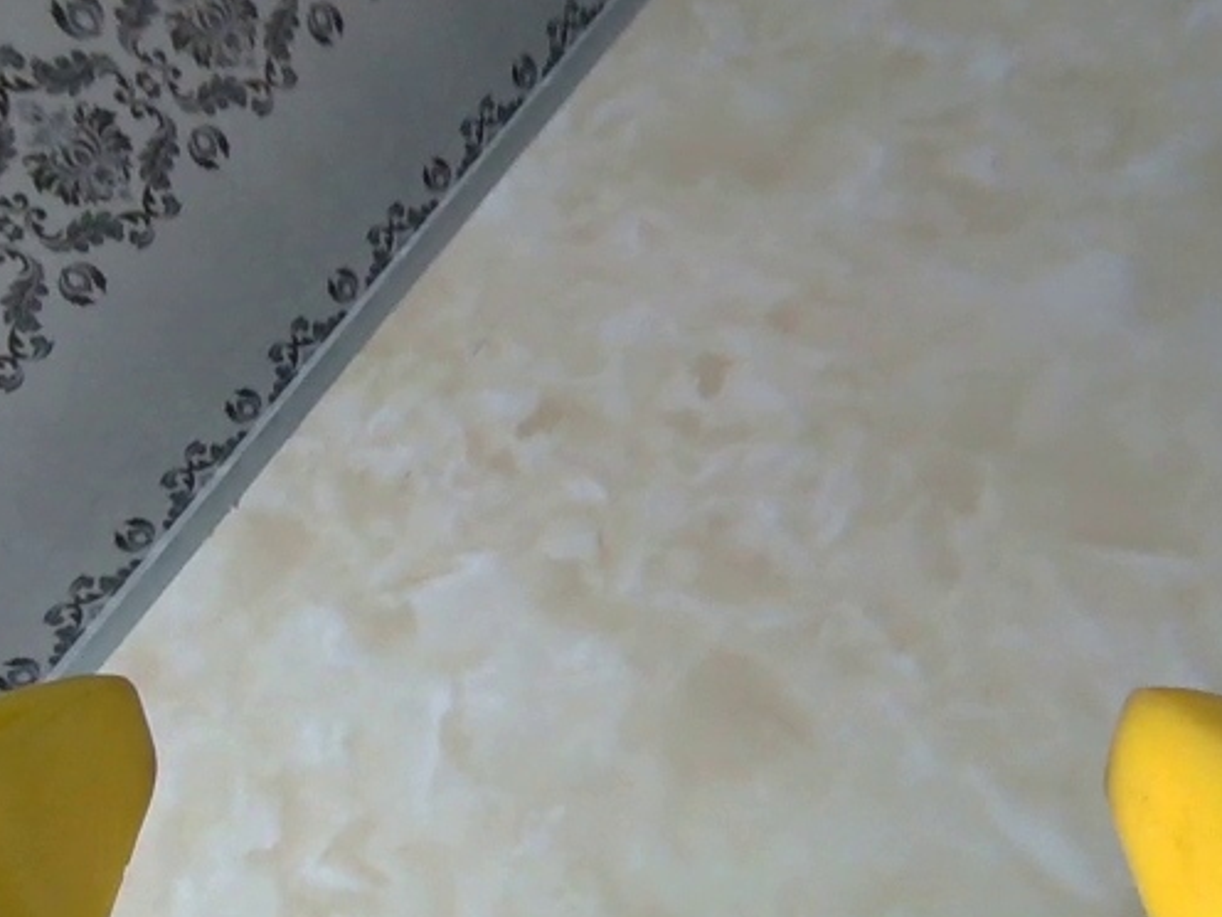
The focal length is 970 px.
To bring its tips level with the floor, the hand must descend 0.115 meters.
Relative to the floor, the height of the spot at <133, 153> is 0.058 meters.
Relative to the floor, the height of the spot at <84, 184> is 0.063 meters.
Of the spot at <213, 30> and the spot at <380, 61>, the spot at <213, 30> is higher.
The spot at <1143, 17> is 0.000 meters above the floor.
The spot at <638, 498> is 0.000 meters above the floor.
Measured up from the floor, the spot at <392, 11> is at 0.026 meters.
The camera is 0.207 meters above the floor.
